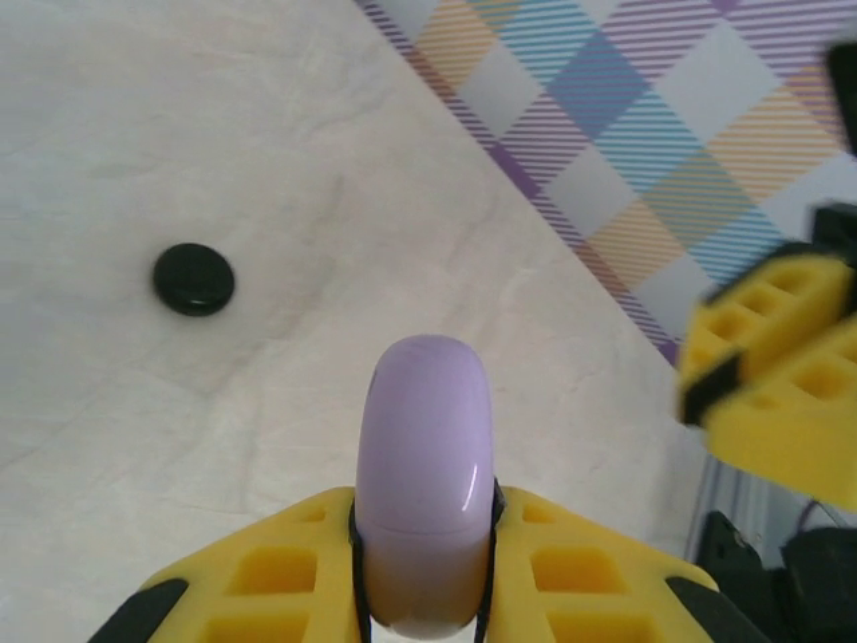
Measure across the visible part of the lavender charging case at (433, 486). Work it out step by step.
Actual size ≈ 1.9 cm
Endpoints: (355, 486), (494, 486)
Size in the image = 494 − 355 = 139 px
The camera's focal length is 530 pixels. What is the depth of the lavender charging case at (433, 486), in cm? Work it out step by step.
Depth = focal length × actual size ÷ size in the image = 530 × 1.9 ÷ 139 = 7.2 cm
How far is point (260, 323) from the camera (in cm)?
34.9
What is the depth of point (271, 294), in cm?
36.5
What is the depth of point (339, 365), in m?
0.368
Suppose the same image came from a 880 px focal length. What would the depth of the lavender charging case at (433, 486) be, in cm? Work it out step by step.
Depth = focal length × actual size ÷ size in the image = 880 × 1.9 ÷ 139 = 12.0 cm
